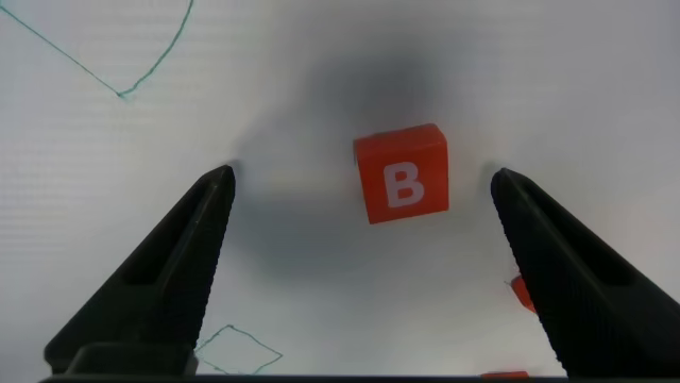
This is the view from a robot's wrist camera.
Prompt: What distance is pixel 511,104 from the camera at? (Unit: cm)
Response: Roughly 12.2 cm.

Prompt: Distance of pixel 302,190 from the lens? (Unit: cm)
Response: Roughly 13.6 cm.

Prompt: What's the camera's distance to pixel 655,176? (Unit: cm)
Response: Roughly 14.2 cm.

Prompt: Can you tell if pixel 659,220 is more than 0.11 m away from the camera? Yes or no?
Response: Yes.

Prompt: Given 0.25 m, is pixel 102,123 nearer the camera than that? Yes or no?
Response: Yes.

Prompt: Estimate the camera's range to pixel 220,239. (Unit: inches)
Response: Roughly 4.4 in.

